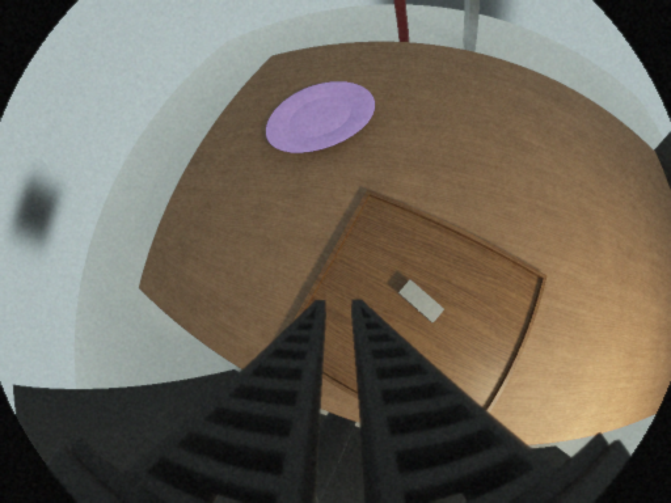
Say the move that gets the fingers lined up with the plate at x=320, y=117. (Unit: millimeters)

Move 36 millimetres left and 215 millimetres up.

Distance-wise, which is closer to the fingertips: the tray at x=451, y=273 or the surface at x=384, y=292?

The surface at x=384, y=292 is closer.

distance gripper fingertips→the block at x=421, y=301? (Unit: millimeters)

I'd put it at 191 millimetres.

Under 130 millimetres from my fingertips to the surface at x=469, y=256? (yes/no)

No

